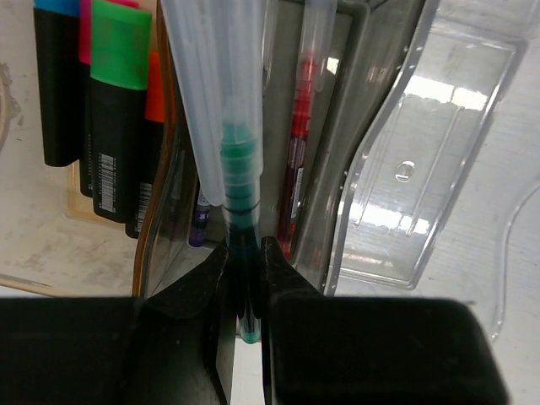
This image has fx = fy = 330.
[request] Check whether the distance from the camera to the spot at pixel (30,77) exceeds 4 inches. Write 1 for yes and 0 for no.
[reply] 1
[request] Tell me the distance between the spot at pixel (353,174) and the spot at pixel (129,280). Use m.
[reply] approximately 0.122 meters
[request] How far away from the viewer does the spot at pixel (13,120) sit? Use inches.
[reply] approximately 6.1 inches
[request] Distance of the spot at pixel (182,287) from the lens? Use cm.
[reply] approximately 8.9 centimeters
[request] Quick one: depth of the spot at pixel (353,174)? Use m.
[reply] approximately 0.143 meters
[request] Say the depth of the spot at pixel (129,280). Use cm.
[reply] approximately 16.9 centimeters
